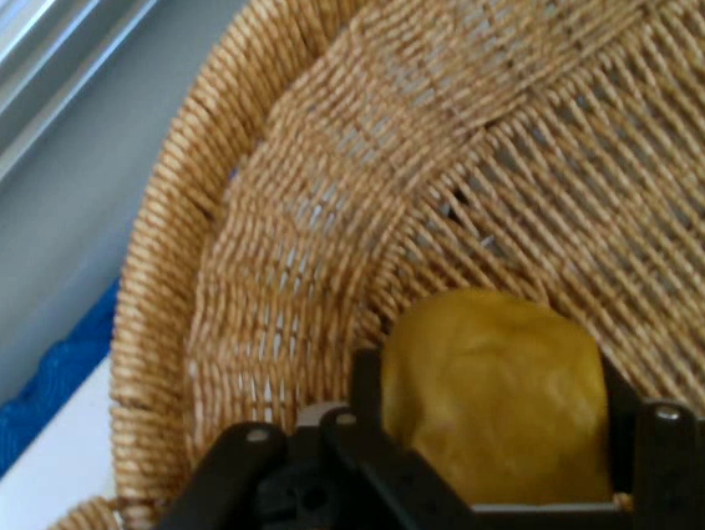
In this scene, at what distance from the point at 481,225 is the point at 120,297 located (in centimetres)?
10.8

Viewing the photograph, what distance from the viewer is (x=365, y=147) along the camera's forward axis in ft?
0.710

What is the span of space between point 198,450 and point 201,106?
83mm

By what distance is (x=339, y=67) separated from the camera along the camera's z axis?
0.197 m

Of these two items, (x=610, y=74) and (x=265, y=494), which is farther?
(x=610, y=74)

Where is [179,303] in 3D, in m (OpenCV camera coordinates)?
(-0.042, 0.009, 0.182)

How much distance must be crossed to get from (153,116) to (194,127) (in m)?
0.315

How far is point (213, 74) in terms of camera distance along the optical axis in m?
0.173

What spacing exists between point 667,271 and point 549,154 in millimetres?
47

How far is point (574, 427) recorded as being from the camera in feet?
0.476

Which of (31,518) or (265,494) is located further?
(31,518)

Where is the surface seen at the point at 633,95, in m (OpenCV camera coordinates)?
(0.082, -0.049, 0.222)

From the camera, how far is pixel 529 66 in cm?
22.4

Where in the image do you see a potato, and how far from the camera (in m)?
[496, 393], 0.149 m

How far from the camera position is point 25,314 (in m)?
0.502

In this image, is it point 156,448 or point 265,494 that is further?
point 156,448

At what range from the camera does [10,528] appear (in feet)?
0.813

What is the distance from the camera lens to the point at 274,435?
0.133 metres
